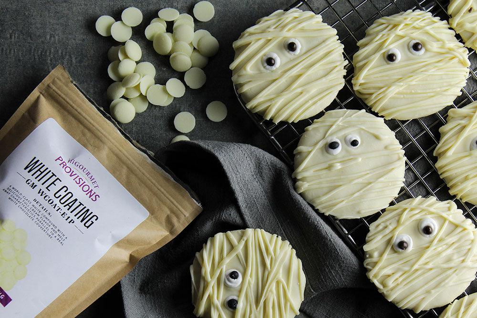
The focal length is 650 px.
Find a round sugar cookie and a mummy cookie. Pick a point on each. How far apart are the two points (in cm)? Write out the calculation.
Round sugar cookie: pixel (288, 66), depth: about 41.6 cm
Mummy cookie: pixel (409, 65), depth: about 41.9 cm
Difference in the image plane: about 7.9 cm
Depth difference = 41.9 - 41.6 = 0.3 cm
Total distance = sqrt(difference in the image plane^2 + depth difference^2) = sqrt(7.9^2 + 0.3^2) = 7.9 cm
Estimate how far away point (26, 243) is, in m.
0.383
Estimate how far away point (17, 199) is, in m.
0.386
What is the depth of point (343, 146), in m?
0.412
